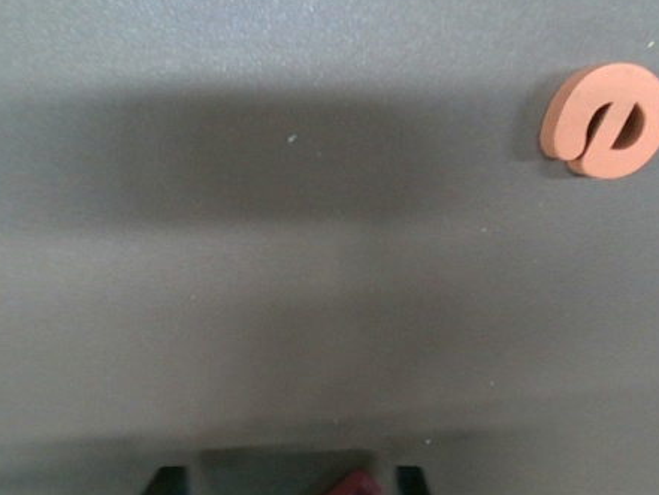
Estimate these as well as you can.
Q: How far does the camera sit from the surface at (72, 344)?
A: The surface at (72, 344) sits about 14.3cm away.
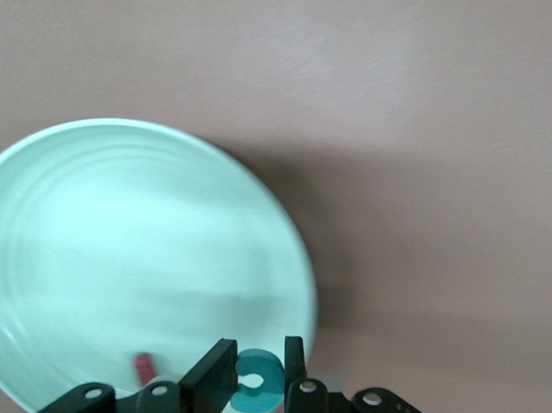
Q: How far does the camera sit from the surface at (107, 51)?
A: The surface at (107, 51) sits about 19.7cm away.
